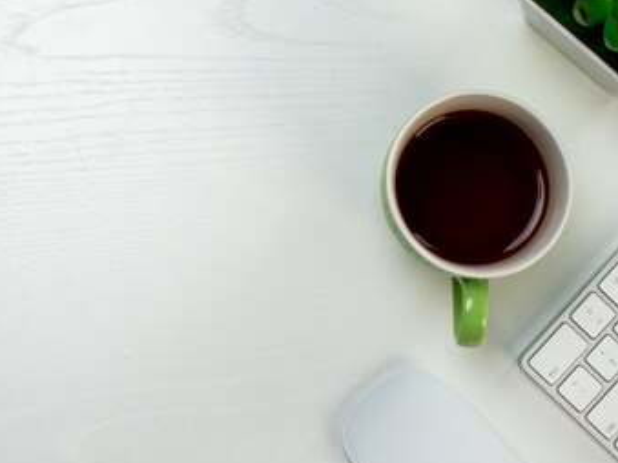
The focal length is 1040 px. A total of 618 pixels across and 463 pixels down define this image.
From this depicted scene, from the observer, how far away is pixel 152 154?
0.67 metres

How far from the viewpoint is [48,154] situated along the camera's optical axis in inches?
26.3

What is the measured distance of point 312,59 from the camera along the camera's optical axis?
2.24 feet

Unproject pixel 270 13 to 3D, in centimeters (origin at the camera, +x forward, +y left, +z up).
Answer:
(68, 3, 14)

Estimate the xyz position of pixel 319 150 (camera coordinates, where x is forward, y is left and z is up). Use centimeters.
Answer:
(68, -1, 5)

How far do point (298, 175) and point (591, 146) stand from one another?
189 millimetres

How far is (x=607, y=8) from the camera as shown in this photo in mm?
611

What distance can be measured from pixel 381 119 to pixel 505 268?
0.13m

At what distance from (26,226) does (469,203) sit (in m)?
0.28

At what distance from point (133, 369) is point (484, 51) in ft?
1.00

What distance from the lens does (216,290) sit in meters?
0.67

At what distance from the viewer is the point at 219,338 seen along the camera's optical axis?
0.67 m

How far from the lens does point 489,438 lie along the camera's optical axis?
0.65 metres

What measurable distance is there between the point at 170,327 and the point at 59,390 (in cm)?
8

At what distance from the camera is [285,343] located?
0.67 metres

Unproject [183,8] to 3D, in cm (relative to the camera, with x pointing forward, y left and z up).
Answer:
(68, 8, 14)

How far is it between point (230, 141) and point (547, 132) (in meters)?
0.20

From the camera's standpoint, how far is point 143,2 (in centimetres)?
68
